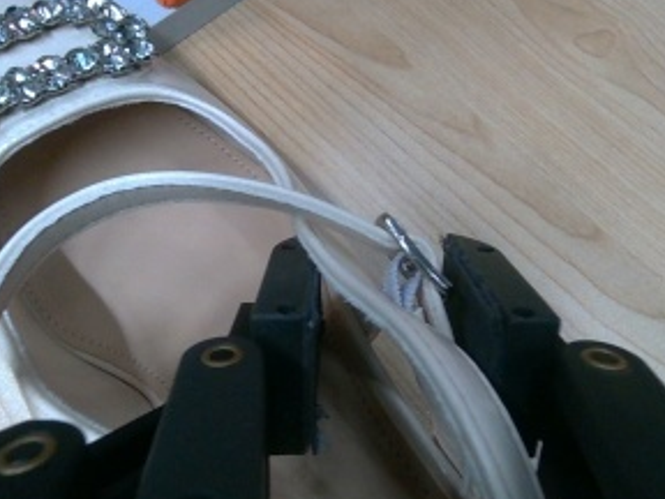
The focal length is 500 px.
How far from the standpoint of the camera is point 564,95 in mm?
170

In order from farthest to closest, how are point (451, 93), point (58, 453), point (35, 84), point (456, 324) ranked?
point (451, 93), point (35, 84), point (456, 324), point (58, 453)

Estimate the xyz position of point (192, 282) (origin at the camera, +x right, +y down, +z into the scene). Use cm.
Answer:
(-4.1, 1.0, 14.5)

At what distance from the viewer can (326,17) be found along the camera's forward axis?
177 mm

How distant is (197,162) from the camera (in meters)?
0.157

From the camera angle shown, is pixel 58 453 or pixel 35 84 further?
pixel 35 84

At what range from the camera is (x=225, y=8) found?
0.575 feet

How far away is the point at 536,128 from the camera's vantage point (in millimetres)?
166

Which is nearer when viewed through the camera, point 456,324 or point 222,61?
point 456,324

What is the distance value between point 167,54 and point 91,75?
0.159ft

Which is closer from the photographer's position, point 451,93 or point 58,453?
point 58,453

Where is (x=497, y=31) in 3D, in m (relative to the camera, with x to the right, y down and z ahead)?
(0.058, -0.077, 0.178)

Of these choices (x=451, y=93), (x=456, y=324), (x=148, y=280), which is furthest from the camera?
(x=451, y=93)

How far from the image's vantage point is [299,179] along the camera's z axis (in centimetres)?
15.6

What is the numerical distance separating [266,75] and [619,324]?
5.32 inches

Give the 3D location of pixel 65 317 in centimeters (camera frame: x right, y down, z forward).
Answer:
(-6.9, 1.8, 12.9)

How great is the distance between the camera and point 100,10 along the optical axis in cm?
12.9

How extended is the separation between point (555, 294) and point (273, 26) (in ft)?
0.421

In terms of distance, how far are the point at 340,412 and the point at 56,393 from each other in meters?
0.066

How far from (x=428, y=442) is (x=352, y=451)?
0.018m

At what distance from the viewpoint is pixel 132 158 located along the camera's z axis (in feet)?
0.514

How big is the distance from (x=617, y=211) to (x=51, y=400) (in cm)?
16.6

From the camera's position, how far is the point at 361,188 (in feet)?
0.515
